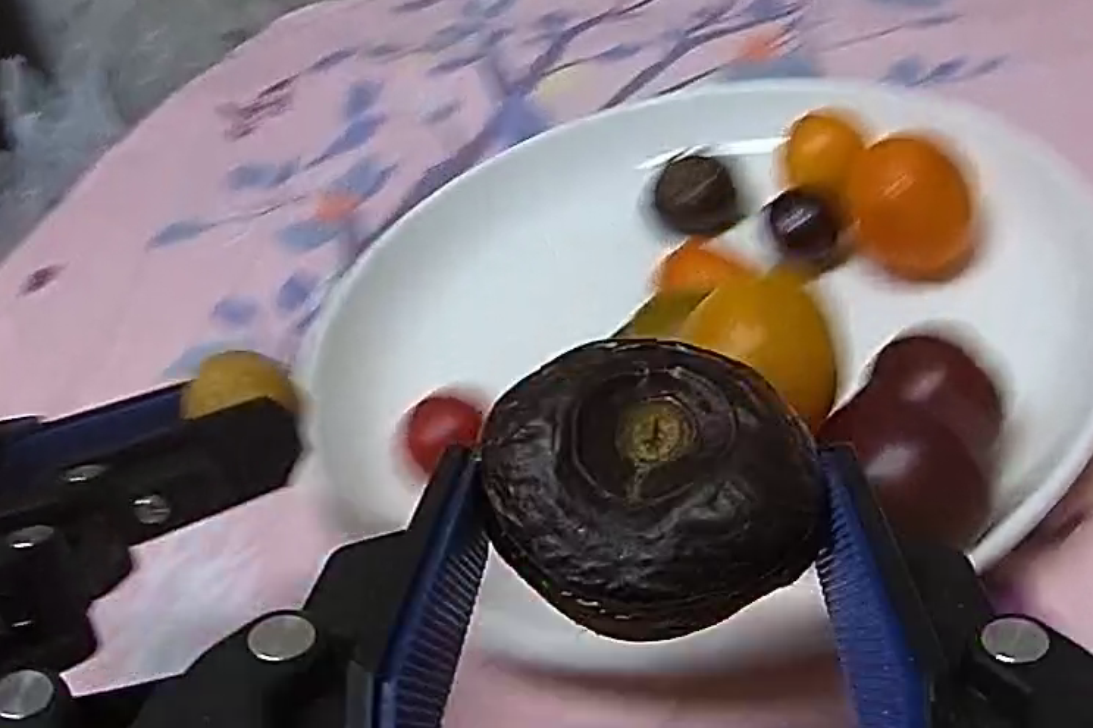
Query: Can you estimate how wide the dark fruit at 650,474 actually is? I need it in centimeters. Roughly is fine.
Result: About 4 cm.
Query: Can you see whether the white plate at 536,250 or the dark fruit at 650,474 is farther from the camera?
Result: The white plate.
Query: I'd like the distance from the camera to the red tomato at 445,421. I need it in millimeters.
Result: About 248 mm.
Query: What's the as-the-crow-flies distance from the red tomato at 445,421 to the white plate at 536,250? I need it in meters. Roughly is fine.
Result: About 0.12 m.
